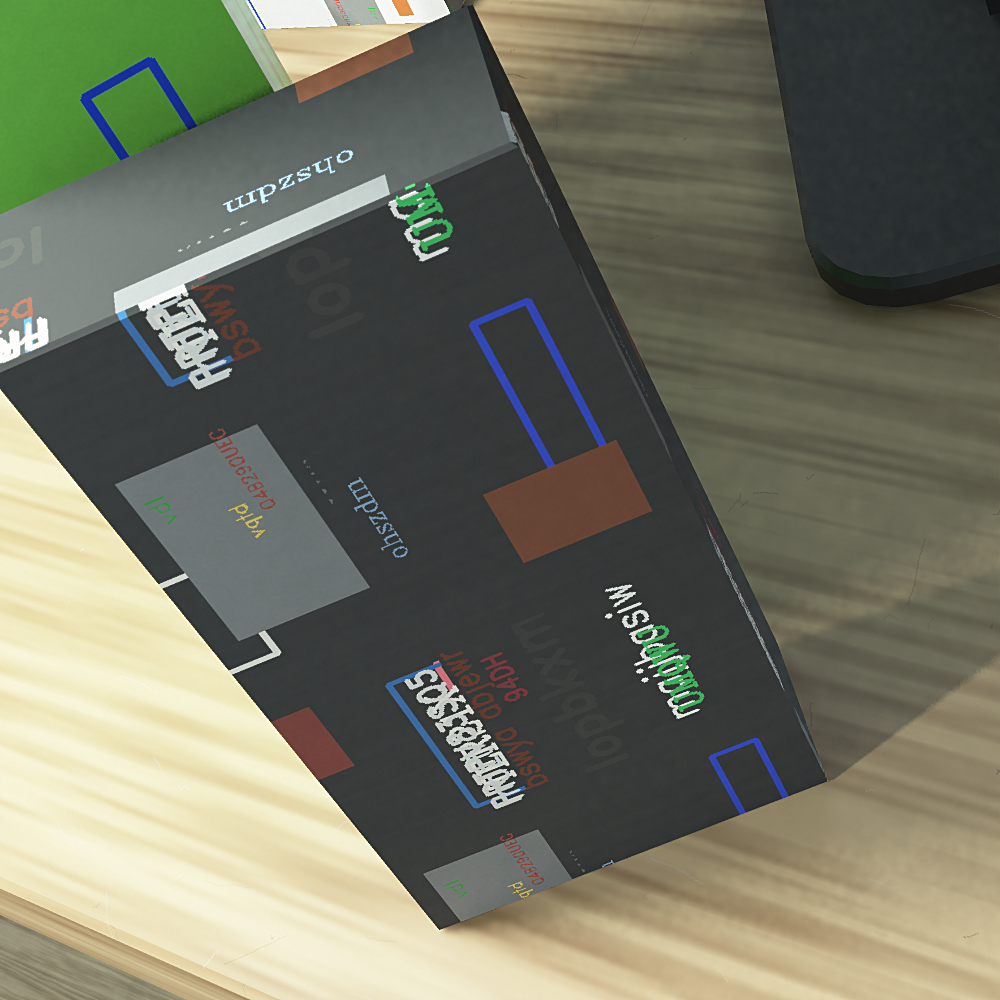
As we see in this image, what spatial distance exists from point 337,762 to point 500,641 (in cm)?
4.1

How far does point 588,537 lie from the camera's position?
1.213ft

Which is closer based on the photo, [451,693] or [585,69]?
[451,693]

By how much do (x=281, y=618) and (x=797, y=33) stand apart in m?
0.27

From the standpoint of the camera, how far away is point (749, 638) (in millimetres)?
397

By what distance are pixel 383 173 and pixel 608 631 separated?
0.11 m

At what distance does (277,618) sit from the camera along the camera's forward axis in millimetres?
370

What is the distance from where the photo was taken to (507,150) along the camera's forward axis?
30.9 cm

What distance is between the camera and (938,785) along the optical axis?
16.74 inches

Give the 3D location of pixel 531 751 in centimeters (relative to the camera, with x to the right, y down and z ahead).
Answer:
(0.6, 4.7, 40.9)

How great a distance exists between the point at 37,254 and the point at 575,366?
84mm

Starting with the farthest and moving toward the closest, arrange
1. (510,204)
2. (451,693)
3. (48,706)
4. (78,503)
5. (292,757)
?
1. (78,503)
2. (48,706)
3. (292,757)
4. (451,693)
5. (510,204)

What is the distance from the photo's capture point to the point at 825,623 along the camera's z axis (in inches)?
18.06

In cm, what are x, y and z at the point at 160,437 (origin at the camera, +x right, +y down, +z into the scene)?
(-5.2, -1.0, 33.5)

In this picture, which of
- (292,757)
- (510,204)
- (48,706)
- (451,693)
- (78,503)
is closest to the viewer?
(510,204)

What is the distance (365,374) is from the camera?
33.4 cm

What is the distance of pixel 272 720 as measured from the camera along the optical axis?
38.8 cm

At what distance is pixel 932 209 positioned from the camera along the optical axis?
508 mm

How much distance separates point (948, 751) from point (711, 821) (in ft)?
0.16

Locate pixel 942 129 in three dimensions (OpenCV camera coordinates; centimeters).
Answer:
(10.6, -8.9, 52.3)

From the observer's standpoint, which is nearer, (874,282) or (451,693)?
(451,693)

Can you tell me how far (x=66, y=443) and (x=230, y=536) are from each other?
0.111 ft
